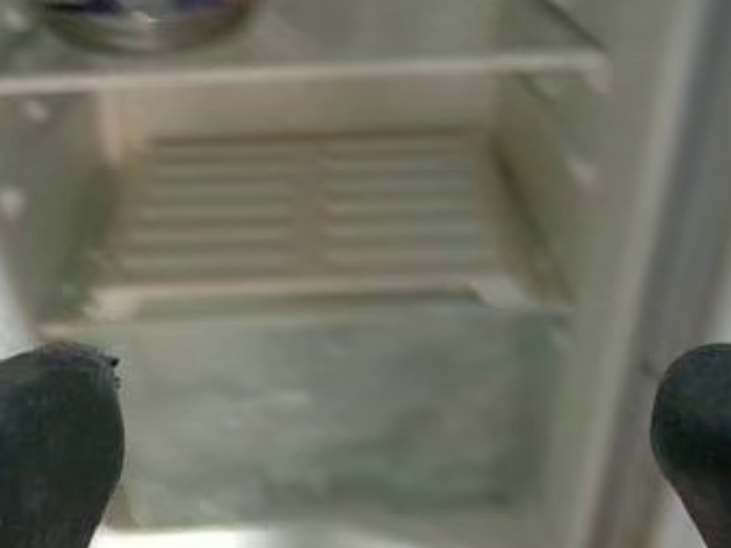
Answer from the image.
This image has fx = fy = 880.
### What depth does the camera see the spot at x=684, y=258 at?
(1) 12.9 inches
(2) 18.3 inches
(3) 37.0 inches
(4) 26.0 inches
2

### What distance is the spot at x=151, y=7 from the camera at?
(1) 44.4 inches
(2) 5.1 inches
(3) 21.6 inches
(4) 10.5 inches
3

### Tell me the distance between the camera and the spot at x=538, y=7.
(1) 24.6 inches
(2) 72.5 inches
(3) 42.2 inches
(4) 14.3 inches
1

### Could you tell me how far apart the spot at x=577, y=525 and the spot at x=588, y=450 really are?
(1) 2.9 inches
(2) 4.7 inches
1

